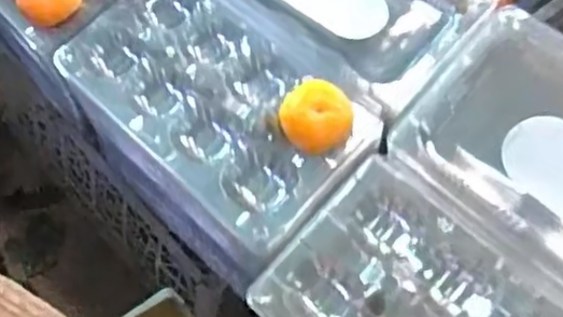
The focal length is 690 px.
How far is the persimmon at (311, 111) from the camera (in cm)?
53.3
